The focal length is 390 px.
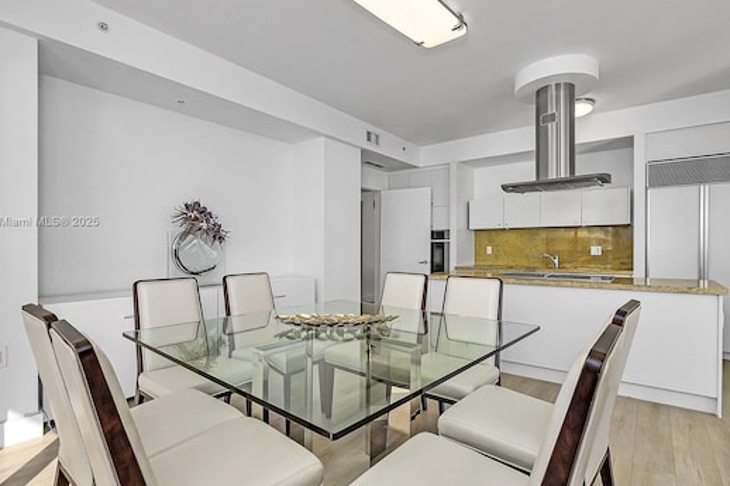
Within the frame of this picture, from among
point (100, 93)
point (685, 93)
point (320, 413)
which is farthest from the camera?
point (685, 93)

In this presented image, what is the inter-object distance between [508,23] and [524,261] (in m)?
3.56

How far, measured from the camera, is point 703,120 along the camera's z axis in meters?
3.72

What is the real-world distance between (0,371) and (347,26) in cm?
288

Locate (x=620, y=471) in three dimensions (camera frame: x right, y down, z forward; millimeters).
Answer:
(1304, 1157, 2047)

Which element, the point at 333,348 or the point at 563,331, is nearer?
the point at 333,348

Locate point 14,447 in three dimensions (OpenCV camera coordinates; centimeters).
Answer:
(-193, 112, 224)

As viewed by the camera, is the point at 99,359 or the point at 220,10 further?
the point at 220,10

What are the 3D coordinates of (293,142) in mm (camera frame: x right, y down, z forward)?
(-809, -1150, 4414)

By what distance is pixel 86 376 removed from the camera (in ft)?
2.72

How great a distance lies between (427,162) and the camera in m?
5.68

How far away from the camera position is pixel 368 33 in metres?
2.64

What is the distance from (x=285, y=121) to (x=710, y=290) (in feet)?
11.6

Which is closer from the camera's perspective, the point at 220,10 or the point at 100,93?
the point at 220,10

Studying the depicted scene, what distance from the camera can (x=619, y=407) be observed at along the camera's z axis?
2821mm

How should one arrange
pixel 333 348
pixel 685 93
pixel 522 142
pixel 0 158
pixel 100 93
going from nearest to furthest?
pixel 333 348 → pixel 0 158 → pixel 100 93 → pixel 685 93 → pixel 522 142

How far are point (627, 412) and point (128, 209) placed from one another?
404 centimetres

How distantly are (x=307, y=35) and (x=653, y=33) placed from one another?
2.39 meters

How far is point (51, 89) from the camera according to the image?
277 cm

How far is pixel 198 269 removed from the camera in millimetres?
3533

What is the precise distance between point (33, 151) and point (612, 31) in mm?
3765

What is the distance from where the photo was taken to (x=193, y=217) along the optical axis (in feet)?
11.4

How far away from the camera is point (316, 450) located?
7.36 ft
